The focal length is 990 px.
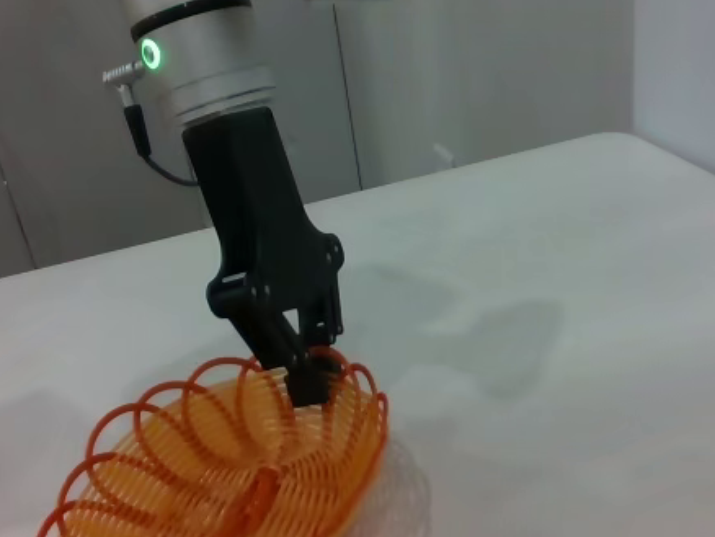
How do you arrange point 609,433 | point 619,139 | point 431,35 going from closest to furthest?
point 609,433 < point 619,139 < point 431,35

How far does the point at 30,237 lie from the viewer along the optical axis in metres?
2.04

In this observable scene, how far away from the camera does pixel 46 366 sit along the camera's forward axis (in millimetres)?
617

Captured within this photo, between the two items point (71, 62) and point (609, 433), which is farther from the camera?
point (71, 62)

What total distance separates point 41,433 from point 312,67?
1.58 m

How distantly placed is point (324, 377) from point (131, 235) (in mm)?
1680

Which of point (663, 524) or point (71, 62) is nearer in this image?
point (663, 524)

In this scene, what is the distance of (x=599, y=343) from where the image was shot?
1.871ft

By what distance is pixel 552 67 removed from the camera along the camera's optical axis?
3.872 feet

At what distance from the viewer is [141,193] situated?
2042mm

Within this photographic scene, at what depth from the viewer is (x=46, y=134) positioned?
194.4 cm

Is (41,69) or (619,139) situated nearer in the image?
(619,139)

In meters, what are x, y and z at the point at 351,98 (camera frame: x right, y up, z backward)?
(-0.012, 0.356, -2.083)

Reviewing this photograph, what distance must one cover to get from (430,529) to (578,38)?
0.78 meters

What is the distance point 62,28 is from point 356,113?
1.931 feet

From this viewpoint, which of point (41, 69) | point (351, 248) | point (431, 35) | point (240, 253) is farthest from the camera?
point (41, 69)

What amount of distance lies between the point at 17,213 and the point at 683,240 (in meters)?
1.61

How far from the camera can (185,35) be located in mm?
403

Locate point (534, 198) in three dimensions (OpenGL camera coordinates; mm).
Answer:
(137, 54, -762)

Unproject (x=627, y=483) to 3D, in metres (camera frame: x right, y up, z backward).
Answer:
(0.128, -0.102, -0.463)

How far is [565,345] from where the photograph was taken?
57.3 centimetres

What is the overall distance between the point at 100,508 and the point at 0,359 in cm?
22.2

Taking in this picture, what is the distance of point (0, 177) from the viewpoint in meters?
1.97
